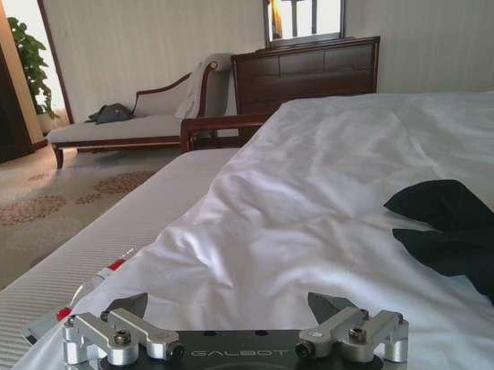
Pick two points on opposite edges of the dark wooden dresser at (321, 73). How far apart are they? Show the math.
Real size ≈ 112.4 cm
Opposite edges: (236, 84), (377, 66)
Size in pixels = sqrt((377 - 236)^2 + (84 - 66)^2) = 142 px
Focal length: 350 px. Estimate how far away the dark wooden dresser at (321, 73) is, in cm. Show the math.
Distance = focal length * real size / size in pixels = 350 * 112.4 / 142 = 277.0 cm
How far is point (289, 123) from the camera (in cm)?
116.0
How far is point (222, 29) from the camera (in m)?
3.339
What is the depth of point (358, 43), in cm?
268.4
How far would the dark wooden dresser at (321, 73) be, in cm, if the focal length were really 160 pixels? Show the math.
Distance = focal length * real size / size in pixels = 160 * 112.4 / 142 = 126.6 cm
